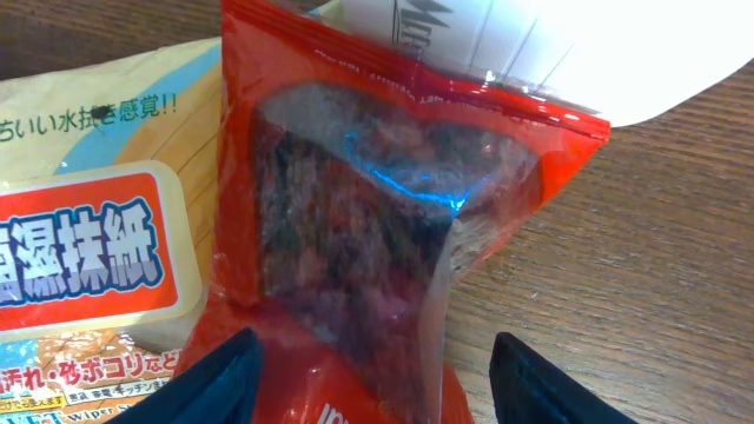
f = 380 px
* **TCP to the red snack bag located at column 391, row 164 along tool axis:** 2.1cm
* **sideways alignment to the red snack bag located at column 391, row 164:** 0.5cm right
* **Wrist-cam up/down from the tool axis toward the red snack bag located at column 391, row 164:** Up
